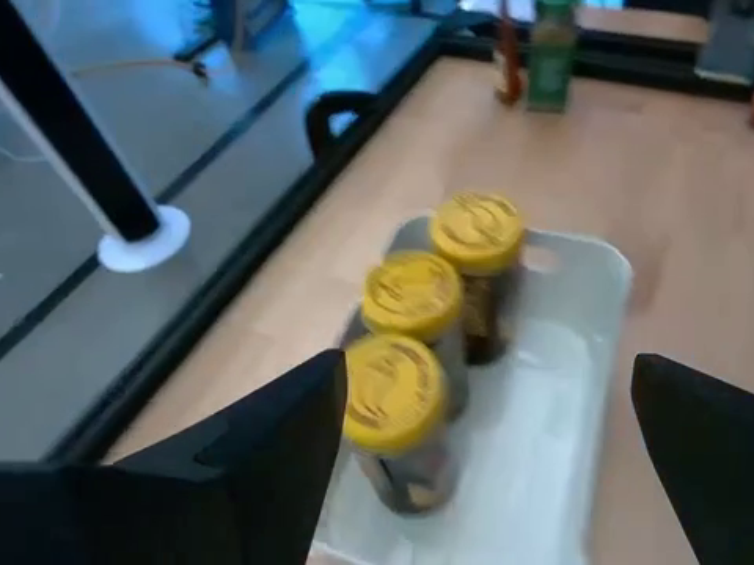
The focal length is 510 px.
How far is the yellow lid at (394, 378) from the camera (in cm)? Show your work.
Real size ≈ 4.8 cm
Edges: (393, 452), (396, 335)
Size in the image = sqrt((396 - 393)^2 + (452 - 335)^2) = 117 px
Depth = focal length * real size / size in the image = 510 * 4.8 / 117 = 20.9 cm
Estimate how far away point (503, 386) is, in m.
0.321
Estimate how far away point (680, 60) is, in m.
0.539
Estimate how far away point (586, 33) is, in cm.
57.3
